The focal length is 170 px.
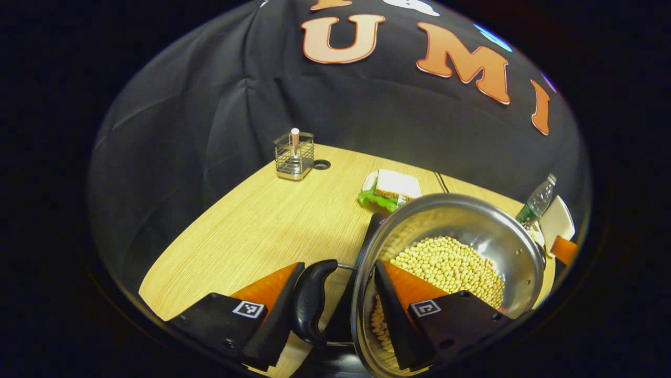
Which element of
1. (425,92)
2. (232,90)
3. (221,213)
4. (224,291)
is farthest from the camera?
(232,90)

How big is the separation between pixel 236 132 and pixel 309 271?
68.5 cm

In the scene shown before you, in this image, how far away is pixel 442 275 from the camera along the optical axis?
140 millimetres

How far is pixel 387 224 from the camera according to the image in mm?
134

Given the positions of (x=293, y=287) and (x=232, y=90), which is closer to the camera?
(x=293, y=287)

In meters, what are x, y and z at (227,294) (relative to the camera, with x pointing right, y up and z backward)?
(-0.146, -0.159, -0.151)

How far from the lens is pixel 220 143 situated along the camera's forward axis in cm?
52.3

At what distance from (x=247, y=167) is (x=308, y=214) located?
518 millimetres

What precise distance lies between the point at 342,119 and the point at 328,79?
0.183m

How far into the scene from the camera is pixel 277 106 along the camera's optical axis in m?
0.586

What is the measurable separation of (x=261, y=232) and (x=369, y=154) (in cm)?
48.7

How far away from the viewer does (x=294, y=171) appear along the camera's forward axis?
1.236 ft

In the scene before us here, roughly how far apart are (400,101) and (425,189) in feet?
1.063

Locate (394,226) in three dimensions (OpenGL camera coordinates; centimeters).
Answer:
(5.4, -3.5, -13.9)

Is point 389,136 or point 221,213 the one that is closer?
point 221,213

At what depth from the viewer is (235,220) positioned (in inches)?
10.67

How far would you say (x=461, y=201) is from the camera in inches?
6.14

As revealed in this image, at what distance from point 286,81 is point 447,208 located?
0.706m

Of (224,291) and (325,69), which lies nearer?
(224,291)

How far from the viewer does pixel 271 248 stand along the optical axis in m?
0.235

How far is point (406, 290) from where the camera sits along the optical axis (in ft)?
0.255

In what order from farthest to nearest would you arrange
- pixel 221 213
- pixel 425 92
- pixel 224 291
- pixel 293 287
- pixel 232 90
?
pixel 232 90, pixel 425 92, pixel 221 213, pixel 224 291, pixel 293 287

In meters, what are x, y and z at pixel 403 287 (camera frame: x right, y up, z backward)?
(0.043, -0.068, -0.082)
